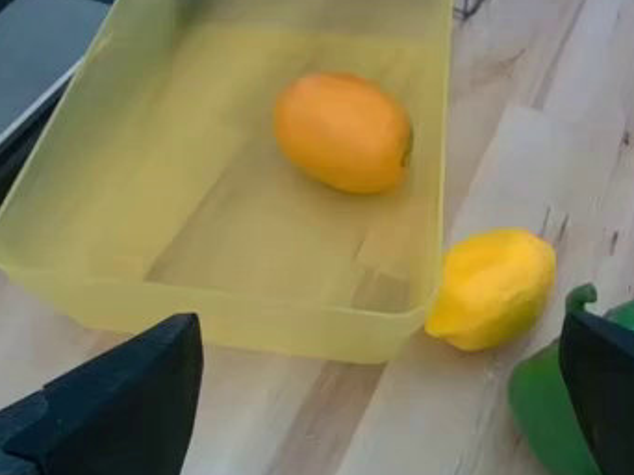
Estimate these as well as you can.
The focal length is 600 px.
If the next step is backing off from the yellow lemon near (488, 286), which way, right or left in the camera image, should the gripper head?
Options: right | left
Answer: left
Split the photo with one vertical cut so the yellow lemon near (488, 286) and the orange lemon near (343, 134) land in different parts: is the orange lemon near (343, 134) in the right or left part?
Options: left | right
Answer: left
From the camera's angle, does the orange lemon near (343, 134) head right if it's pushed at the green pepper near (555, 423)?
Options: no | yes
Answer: yes
